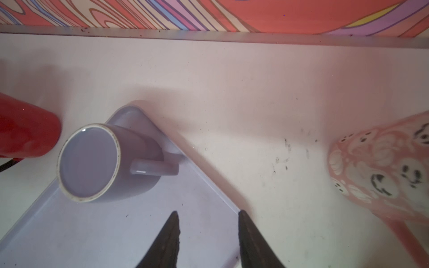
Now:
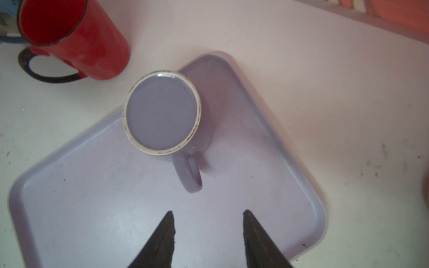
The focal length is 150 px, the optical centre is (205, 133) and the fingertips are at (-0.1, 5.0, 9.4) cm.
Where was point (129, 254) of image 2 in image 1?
out of view
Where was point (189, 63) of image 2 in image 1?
[110, 118]
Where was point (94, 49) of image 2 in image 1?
[18, 136]
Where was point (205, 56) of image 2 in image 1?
[122, 109]
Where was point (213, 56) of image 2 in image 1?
[129, 106]
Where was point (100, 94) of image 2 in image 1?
[39, 170]
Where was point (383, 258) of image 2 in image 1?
[311, 245]
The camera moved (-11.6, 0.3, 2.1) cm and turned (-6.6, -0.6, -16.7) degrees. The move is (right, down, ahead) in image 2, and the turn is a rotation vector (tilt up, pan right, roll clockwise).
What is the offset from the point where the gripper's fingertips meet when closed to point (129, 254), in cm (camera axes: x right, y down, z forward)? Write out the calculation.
Same point in image 1: out of view, so can't triangulate
Depth by eye ~ 20.4 cm
Right of the camera ~ -10.4 cm
Down from the camera ~ 15.5 cm
Offset = (right, down, depth) - fingertips = (-10.4, 15.5, 20.4) - (-0.1, 5.0, 9.4) = (-10.3, 10.5, 11.0) cm
Would the fingertips close on that exact spot? no
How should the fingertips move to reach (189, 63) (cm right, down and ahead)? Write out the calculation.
Same point in image 1: (110, 118)
Lens distortion: small
Without the rotation = (110, 118) rotated by (6.6, 0.6, 16.7) degrees = (120, 73)
Parallax in x = 120 - 189 = -69 px
Pixels from centre = 120 - 205 = -85 px
Depth = (focal length * move right - pixels from centre * move ahead) / parallax = (150 * (-11.6) - (-85) * 2.1) / (-69) = (-1740 - (-178.5)) / (-69) = -1561.5 / (-69) = 22.6 cm
Right of the camera ~ -2.5 cm
Down from the camera ~ -9.8 cm
Offset = (right, down, depth) - fingertips = (-2.5, -9.8, 22.6) - (-0.1, 5.0, 9.4) = (-2.4, -14.8, 13.2) cm
Would the fingertips close on that exact spot? no
